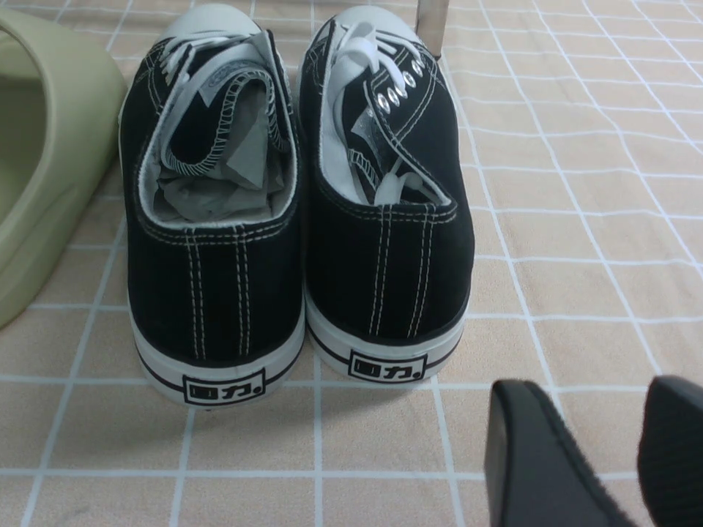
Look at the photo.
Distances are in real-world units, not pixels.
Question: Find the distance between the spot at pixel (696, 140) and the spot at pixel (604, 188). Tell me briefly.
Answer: That's roughly 3.8 inches.

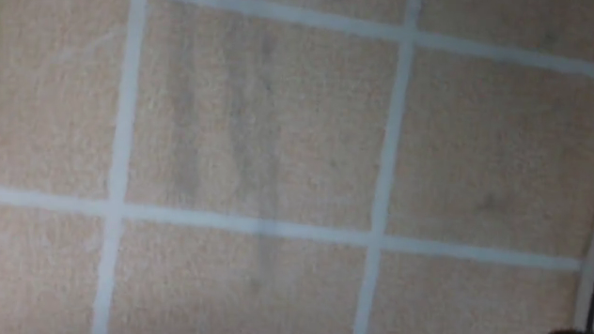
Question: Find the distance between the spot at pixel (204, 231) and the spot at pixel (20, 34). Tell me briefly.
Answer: That's roughly 1.9 inches.

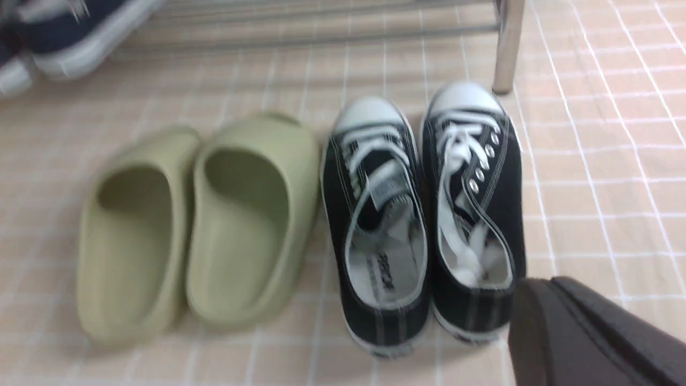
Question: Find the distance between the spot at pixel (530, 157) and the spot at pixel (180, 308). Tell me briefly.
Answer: That's roughly 13.9 inches.

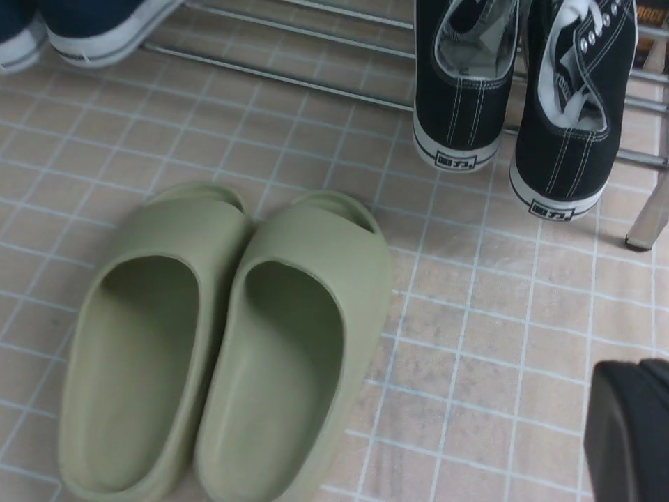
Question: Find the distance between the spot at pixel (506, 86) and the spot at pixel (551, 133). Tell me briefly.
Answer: That's roughly 1.8 inches.

